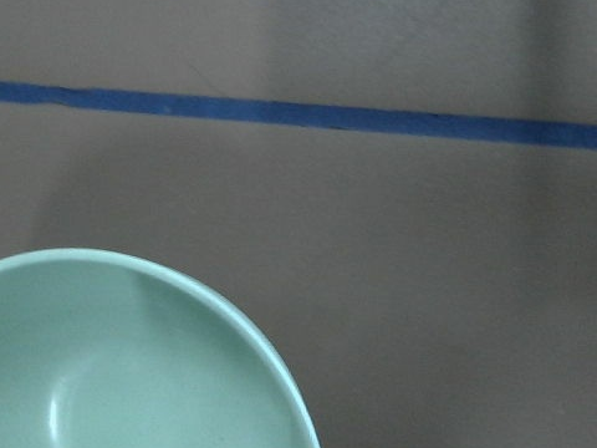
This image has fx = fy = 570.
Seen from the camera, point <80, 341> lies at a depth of 19.8 centimeters.
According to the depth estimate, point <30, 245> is 26.5 centimeters from the camera.
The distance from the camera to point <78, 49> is 26.1 centimeters.
